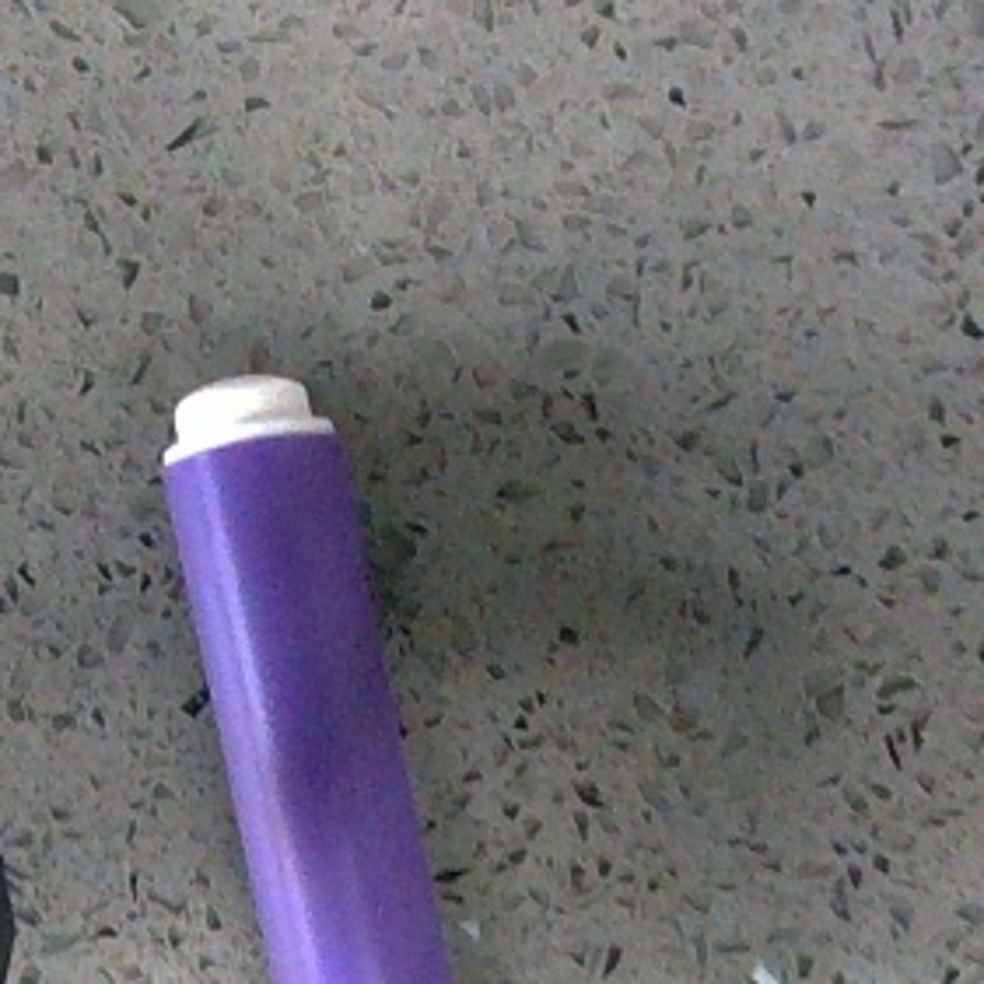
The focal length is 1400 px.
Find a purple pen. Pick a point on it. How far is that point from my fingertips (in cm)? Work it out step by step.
Where the fingertips would meet: at (552, 889), depth ≈ 10.2 cm
Purple pen: at (264, 502), depth ≈ 11.9 cm
Ahead = object depth − fingertip depth = 11.9 − 10.2 = 1.7 cm
Right of the fingertips ≈ -2.3 cm
Down from the fingertips ≈ -2.9 cm
Total distance = √(ahead² + right² + down²) = √(1.7² + (-2.3)² + (-2.9)²) = 4.1 cm
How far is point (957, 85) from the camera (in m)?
0.135
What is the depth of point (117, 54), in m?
0.135
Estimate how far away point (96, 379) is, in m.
0.133
